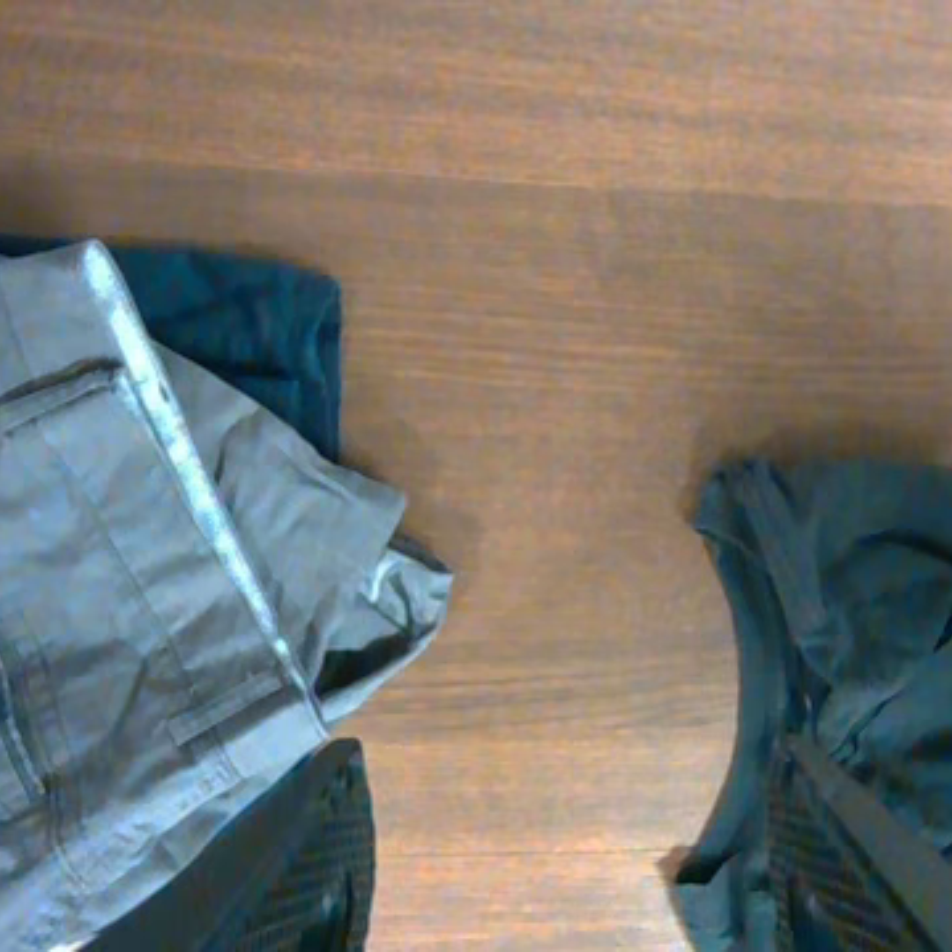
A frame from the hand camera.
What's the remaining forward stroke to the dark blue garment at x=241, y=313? 12.7 inches
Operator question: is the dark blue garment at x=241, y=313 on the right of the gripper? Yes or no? no
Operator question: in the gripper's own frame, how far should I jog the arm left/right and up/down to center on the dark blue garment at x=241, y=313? left 6.2 inches; down 1.4 inches
